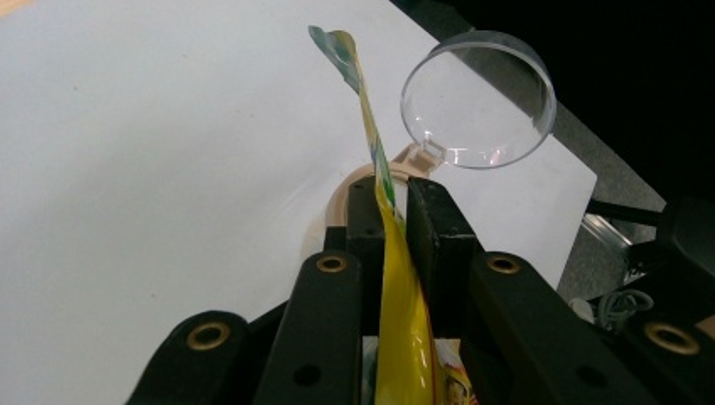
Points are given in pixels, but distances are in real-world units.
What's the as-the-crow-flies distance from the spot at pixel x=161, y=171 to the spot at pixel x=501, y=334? 0.277 m.
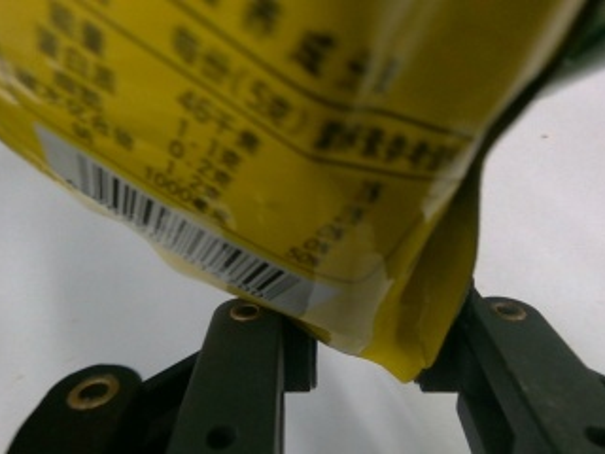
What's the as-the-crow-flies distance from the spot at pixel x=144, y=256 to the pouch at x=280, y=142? 0.146 m.
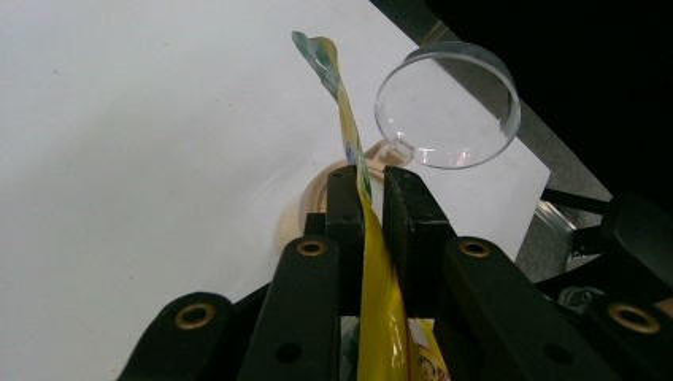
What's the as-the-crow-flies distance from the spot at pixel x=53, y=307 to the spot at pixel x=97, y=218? 0.062 m.
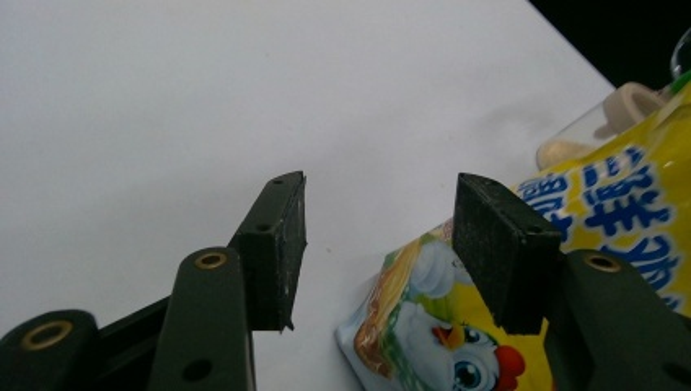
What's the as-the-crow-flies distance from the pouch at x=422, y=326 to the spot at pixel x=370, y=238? 0.098 m.
